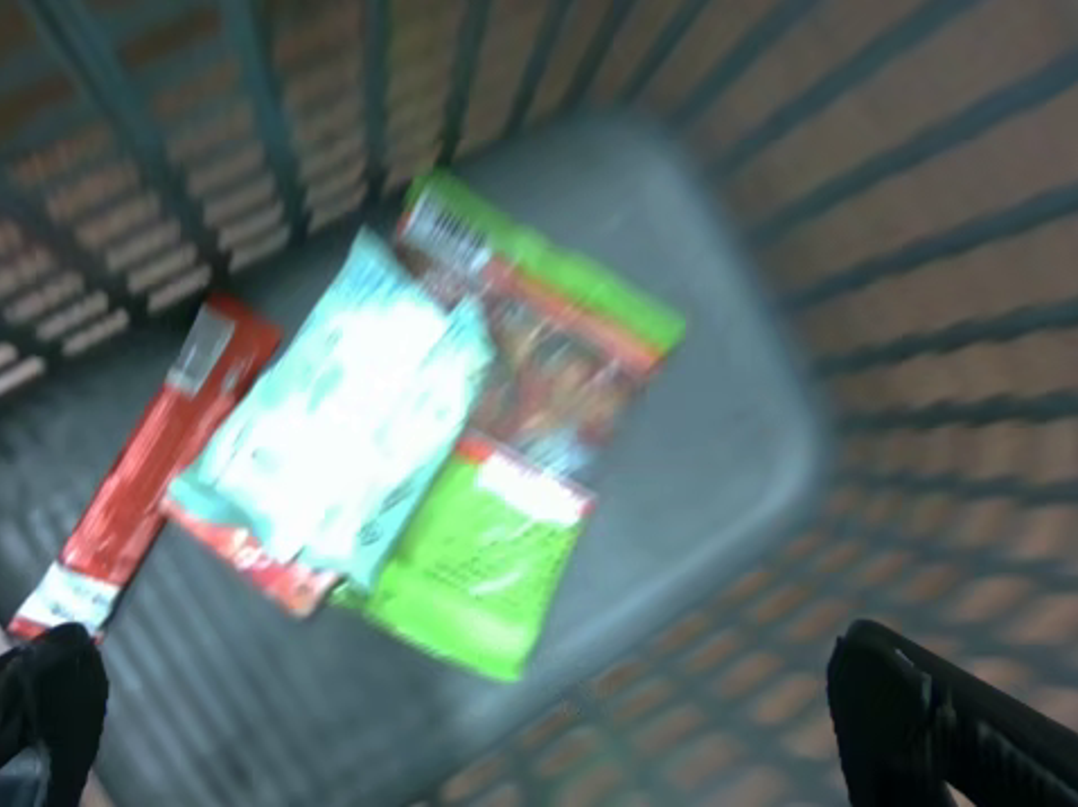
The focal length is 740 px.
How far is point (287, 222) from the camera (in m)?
0.29
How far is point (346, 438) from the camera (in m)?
0.27
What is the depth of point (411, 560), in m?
0.31
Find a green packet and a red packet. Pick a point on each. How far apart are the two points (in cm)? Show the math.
Green packet: at (587, 334), depth ≈ 32.4 cm
Red packet: at (231, 343), depth ≈ 30.6 cm
Offset in the image plane ≈ 15.2 cm
Depth offset = 32.4 - 30.6 = 1.8 cm
Total distance = √(offset in the image plane² + depth offset²) = √(15.2² + 1.8²) = 15.3 cm
